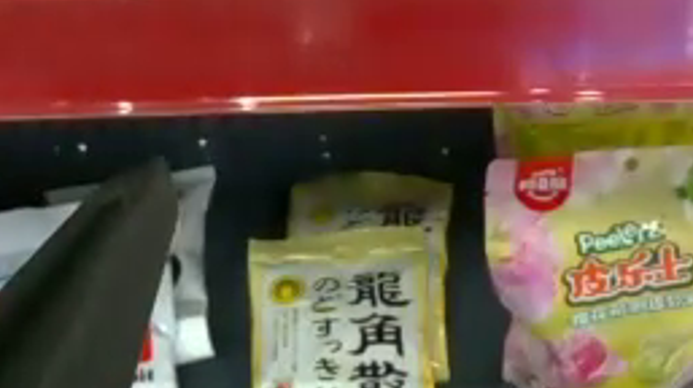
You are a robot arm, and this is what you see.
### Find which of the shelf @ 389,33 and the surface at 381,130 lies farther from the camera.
The surface at 381,130 is more distant.

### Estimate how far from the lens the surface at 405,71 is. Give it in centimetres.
Estimated at 26.1 cm.

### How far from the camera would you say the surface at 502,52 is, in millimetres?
Depth: 256 mm.

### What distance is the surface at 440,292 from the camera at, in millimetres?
Around 653 mm.

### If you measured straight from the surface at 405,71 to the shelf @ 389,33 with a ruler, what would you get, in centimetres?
Close to 1.2 cm.

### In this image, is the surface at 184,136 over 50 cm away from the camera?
Yes

